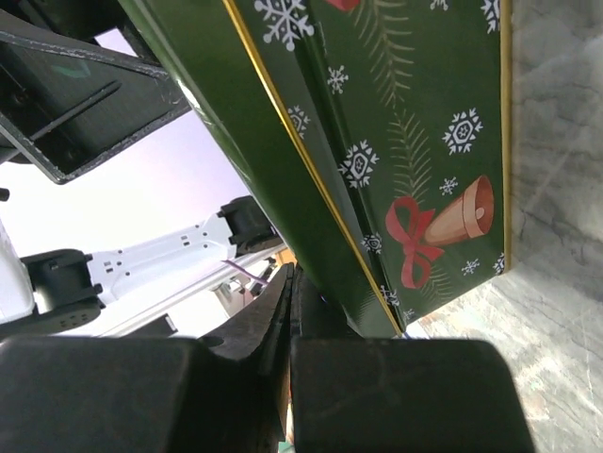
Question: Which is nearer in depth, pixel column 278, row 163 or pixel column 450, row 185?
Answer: pixel column 278, row 163

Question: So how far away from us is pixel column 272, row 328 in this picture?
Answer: 8.2 centimetres

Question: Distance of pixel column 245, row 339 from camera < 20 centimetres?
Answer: yes

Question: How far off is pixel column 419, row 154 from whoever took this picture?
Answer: 8.7 centimetres

